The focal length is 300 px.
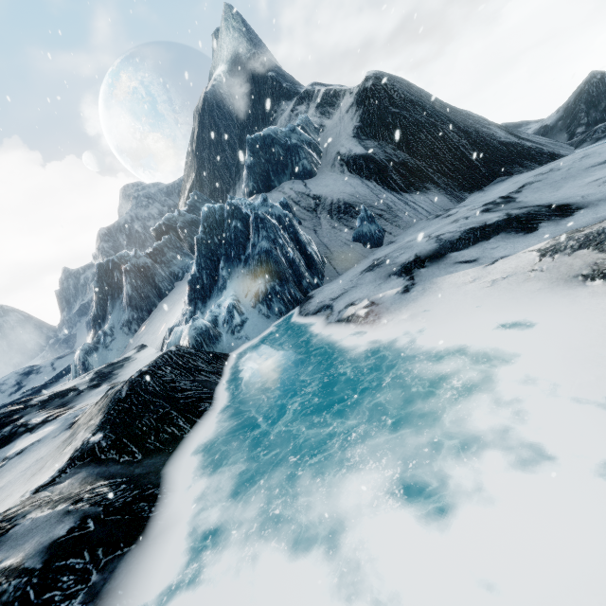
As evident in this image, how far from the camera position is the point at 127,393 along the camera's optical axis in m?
7.00

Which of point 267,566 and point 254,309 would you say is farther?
point 254,309

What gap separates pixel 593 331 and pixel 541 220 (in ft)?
17.3

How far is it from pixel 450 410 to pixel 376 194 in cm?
1509

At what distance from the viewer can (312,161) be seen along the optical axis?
810 inches

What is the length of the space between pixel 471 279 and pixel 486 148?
1616 centimetres

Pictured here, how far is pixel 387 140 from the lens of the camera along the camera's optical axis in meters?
19.3

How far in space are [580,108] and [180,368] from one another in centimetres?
3361

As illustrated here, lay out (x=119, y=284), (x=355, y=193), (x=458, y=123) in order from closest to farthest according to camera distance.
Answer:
(x=355, y=193), (x=458, y=123), (x=119, y=284)

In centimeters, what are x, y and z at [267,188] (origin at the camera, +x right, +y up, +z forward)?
(-246, 789, 2095)

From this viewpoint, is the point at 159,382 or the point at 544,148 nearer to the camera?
the point at 159,382

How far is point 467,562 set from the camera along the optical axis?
94.1 inches

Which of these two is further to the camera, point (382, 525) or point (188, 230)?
point (188, 230)

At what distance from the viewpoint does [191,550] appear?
3.61 metres

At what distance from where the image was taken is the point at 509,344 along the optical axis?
4.42 metres

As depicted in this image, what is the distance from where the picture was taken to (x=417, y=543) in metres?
2.68

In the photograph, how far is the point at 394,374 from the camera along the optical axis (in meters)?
5.23

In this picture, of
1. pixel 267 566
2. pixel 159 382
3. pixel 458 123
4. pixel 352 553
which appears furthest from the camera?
pixel 458 123

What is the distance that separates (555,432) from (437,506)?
136cm

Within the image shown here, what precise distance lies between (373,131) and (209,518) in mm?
22189

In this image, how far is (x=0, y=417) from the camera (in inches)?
467

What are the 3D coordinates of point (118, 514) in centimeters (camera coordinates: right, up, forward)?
(-251, -289, 414)

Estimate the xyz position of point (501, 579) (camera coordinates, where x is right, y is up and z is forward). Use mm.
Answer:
(1447, -2014, 2211)
